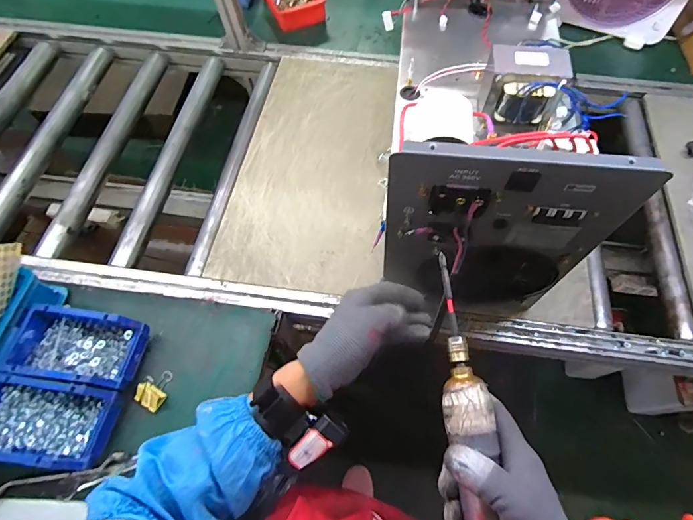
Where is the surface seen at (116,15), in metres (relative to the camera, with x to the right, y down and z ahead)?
(-0.603, -0.650, 1.083)

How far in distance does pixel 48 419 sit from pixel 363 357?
0.494 metres

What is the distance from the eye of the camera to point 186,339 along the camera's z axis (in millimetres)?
699

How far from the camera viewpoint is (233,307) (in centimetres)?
70.7

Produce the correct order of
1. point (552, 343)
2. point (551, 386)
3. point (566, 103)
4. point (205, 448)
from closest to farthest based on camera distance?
point (205, 448) → point (566, 103) → point (552, 343) → point (551, 386)

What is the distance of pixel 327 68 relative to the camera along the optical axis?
97.4 cm

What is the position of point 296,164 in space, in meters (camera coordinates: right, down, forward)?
(-0.102, -0.206, 0.850)

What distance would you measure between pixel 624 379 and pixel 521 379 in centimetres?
33.4

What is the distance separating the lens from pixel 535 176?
1.181 ft

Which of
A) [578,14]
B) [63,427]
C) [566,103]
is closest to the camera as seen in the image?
[566,103]

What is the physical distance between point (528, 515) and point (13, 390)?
2.224 ft

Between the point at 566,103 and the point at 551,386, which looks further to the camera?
the point at 551,386

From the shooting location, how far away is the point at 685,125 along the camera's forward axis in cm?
83.1

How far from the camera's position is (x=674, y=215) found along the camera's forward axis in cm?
75.5

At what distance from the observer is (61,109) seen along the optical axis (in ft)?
3.172

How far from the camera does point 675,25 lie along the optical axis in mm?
894

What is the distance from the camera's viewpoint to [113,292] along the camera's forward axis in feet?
2.397

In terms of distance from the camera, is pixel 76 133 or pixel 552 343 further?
pixel 76 133

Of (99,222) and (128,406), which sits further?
(99,222)

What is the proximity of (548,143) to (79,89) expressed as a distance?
1.099 meters

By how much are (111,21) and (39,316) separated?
852 mm

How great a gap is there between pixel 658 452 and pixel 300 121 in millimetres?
1488

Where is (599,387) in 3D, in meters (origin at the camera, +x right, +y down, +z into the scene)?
(0.862, 0.429, 1.307)
